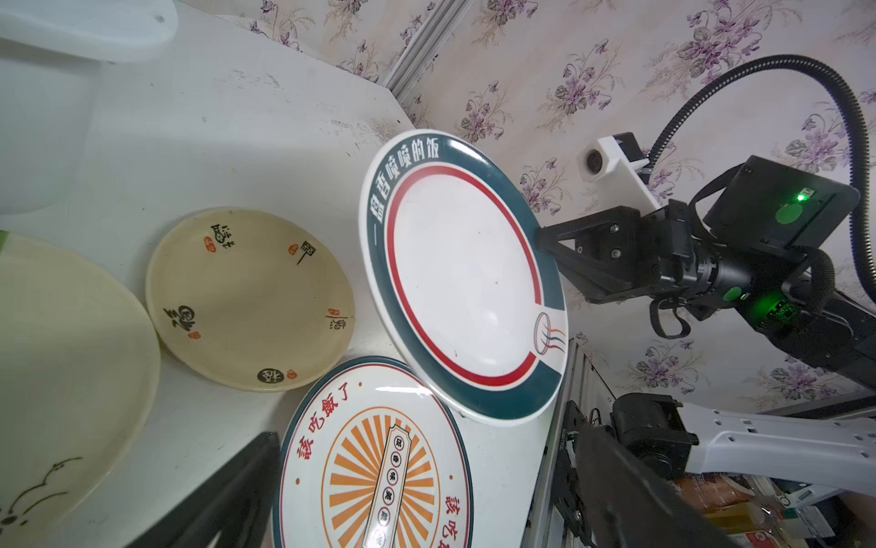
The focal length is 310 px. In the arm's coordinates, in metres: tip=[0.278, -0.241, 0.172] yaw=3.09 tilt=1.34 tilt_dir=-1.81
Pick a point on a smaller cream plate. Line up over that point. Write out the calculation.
Smaller cream plate: pixel (247, 288)
Spot straight below the gripper: (252, 530)
Gap right in the picture ~ -0.061 m
Gap up in the picture ~ 0.141 m
Picture right, in the arm's axes = (cos(yaw), sin(yaw)) = (cos(3.09), sin(3.09)) = (-0.999, 0.052)
Picture up, in the arm's axes = (-sin(yaw), cos(yaw)) = (-0.052, -0.999)
Move = gap right * picture right + gap up * picture up = -0.061 * (-0.999, 0.052) + 0.141 * (-0.052, -0.999) = (0.054, -0.144) m
New position = tip + move = (0.278, -0.241) + (0.054, -0.144) = (0.332, -0.385) m
Length of the move = sqrt(0.054**2 + (-0.144)**2) = 0.154 m
Already lined up (within 0.02 m)? 0.154 >= 0.02, so no
